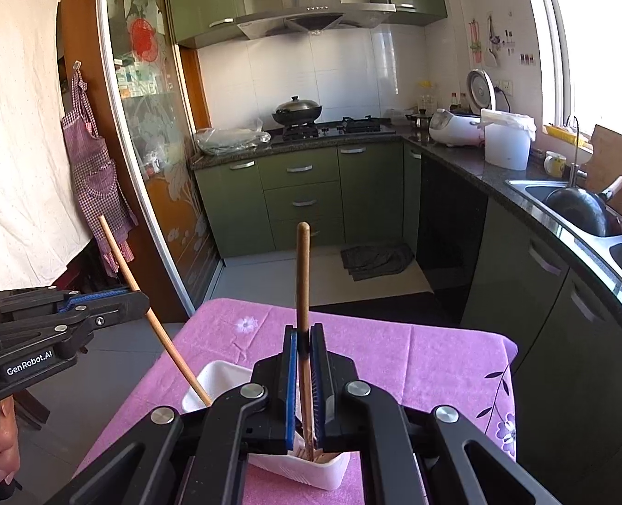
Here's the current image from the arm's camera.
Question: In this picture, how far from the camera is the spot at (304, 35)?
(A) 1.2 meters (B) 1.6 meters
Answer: B

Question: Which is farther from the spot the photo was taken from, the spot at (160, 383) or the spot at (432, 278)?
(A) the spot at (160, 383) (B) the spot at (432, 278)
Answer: B

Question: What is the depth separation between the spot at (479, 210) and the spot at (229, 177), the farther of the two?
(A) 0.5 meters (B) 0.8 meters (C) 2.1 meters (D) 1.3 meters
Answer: B

